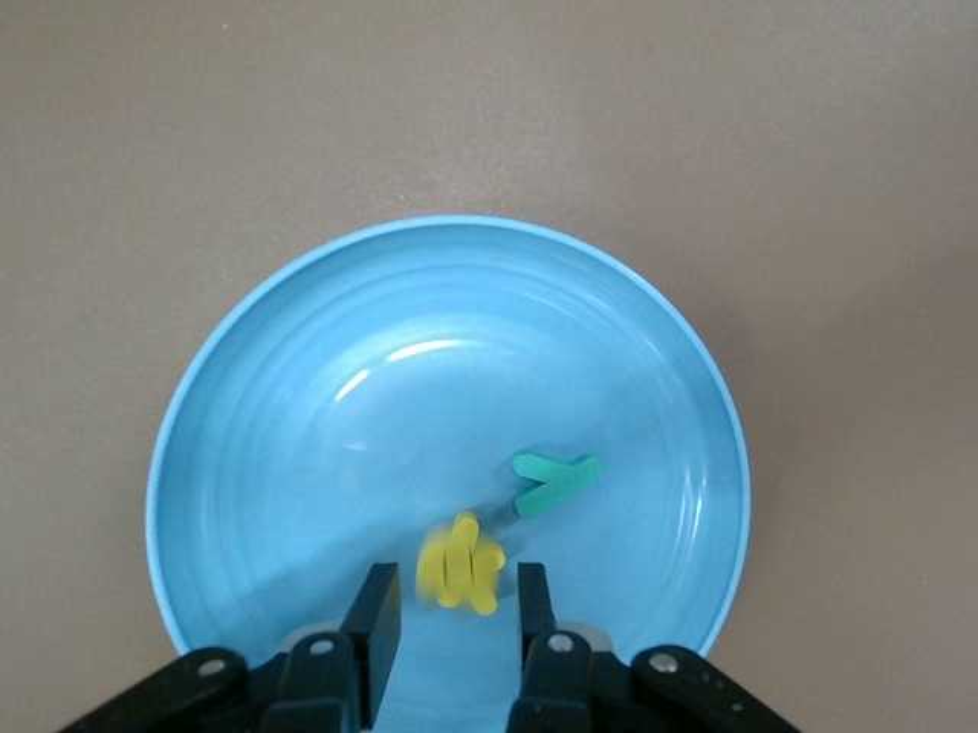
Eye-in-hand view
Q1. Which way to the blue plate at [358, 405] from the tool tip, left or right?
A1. left

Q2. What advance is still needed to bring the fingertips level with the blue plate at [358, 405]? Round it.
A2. about 5 cm

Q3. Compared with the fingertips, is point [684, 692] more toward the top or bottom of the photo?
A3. bottom

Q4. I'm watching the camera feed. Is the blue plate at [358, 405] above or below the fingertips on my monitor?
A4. above

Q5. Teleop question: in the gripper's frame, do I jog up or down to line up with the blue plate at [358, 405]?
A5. up

